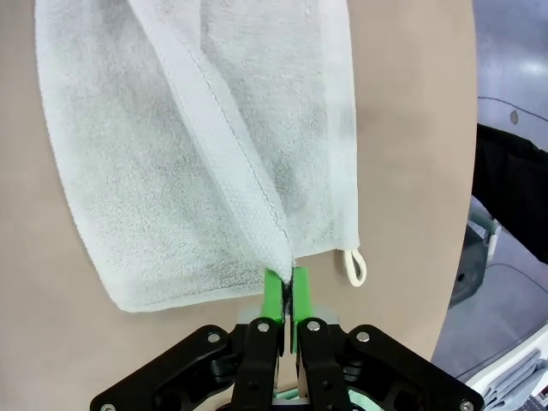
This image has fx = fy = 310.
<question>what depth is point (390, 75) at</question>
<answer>I'd say 18.1 centimetres.</answer>
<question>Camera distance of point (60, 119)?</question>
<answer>Somewhere near 14.8 centimetres.</answer>
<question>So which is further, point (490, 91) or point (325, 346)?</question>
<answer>My answer is point (490, 91).</answer>
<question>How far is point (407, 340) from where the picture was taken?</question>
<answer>Roughly 28.9 centimetres.</answer>
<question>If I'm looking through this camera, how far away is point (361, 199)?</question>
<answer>Roughly 21.1 centimetres from the viewpoint.</answer>
